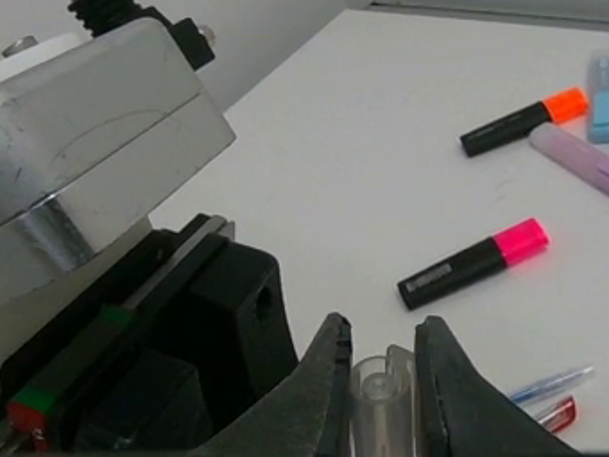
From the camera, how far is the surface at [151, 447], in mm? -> 128
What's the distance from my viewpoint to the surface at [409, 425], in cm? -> 12.2
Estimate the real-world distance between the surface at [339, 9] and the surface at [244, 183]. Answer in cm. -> 42.0
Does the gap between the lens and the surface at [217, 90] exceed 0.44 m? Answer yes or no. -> yes
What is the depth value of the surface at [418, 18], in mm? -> 773
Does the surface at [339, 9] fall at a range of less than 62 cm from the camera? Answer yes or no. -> no
